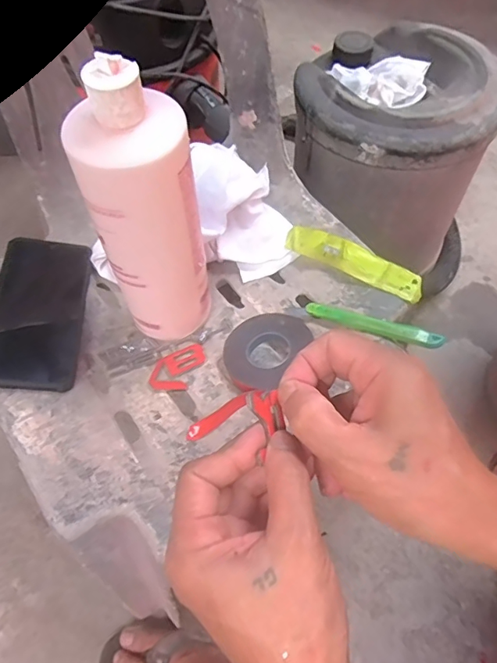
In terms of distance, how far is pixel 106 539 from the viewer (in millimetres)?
395

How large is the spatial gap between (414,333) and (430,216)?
0.361 m

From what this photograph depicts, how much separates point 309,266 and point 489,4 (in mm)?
1405

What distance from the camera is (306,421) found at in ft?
0.796

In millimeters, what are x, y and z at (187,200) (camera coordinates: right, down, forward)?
(-43, -92, 340)

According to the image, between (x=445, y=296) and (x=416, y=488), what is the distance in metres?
0.771

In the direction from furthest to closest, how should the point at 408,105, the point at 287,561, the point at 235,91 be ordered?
the point at 408,105 → the point at 235,91 → the point at 287,561

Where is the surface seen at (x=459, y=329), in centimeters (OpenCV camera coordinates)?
(39.4, -0.4, 90.4)

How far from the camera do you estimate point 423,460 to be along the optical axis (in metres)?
0.223

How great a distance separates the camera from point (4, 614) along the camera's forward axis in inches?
26.21

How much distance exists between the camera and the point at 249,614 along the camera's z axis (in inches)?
8.25

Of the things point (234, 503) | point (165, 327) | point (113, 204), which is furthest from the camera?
point (165, 327)

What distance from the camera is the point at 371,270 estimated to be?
1.522ft

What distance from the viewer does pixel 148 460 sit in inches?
15.34

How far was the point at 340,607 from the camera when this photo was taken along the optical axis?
0.219 m

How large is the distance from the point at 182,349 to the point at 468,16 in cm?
148.6

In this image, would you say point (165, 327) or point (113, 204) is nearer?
point (113, 204)

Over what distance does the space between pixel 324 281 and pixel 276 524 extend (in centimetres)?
29.6

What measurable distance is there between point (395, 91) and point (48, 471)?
2.034ft

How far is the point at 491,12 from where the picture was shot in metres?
1.385

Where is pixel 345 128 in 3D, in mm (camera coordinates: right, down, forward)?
(125, -261, 622)

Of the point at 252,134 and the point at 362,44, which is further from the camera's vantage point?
the point at 362,44

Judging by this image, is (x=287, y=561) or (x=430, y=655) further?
(x=430, y=655)
